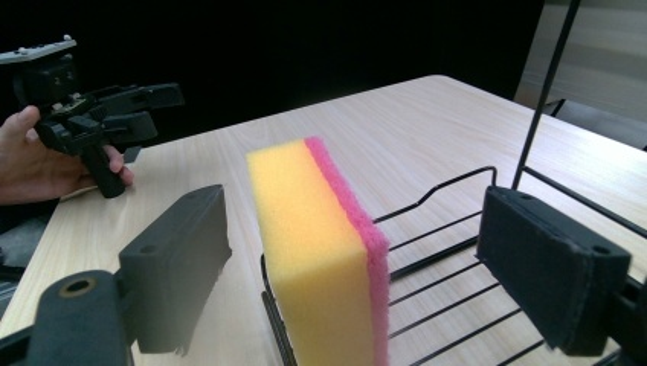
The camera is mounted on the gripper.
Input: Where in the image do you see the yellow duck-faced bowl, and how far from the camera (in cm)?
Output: no yellow duck-faced bowl in view
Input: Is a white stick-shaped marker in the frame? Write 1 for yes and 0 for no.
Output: 0
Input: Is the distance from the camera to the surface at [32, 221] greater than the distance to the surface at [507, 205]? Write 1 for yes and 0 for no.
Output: 1
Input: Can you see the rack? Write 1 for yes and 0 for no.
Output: 1
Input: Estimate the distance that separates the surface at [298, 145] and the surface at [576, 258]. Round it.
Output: about 9 centimetres
